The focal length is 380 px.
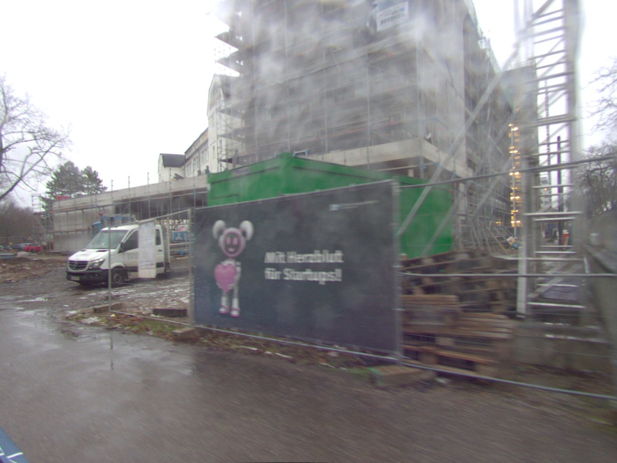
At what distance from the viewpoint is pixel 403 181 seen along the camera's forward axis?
345 inches

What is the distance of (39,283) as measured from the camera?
15.4 meters

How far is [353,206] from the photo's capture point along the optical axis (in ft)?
14.2

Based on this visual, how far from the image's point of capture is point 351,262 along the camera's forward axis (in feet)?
13.9

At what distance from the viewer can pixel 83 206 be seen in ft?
120

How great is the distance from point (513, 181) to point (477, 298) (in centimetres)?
6735

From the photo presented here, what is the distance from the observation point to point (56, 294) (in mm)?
11941

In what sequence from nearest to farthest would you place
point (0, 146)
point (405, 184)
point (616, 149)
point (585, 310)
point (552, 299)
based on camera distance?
point (585, 310) → point (552, 299) → point (405, 184) → point (0, 146) → point (616, 149)

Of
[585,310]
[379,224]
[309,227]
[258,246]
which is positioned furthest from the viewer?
[585,310]

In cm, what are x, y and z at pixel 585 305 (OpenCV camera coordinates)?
(407, 105, 589)

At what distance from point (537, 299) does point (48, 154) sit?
24.3 m

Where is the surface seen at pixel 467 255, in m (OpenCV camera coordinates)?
(2.23, 0.33, 5.53)

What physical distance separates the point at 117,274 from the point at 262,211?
35.1 feet

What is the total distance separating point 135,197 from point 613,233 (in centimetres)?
3203

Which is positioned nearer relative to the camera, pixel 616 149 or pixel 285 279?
pixel 285 279

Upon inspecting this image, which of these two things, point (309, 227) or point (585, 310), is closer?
point (309, 227)

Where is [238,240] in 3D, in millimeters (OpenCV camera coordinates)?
(-1002, 132, 5416)

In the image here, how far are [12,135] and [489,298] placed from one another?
2867 centimetres

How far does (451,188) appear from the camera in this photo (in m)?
10.4

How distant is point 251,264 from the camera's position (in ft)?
17.2

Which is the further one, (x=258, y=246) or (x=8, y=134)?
(x=8, y=134)

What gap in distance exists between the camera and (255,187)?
6767mm

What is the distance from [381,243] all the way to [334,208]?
704 millimetres
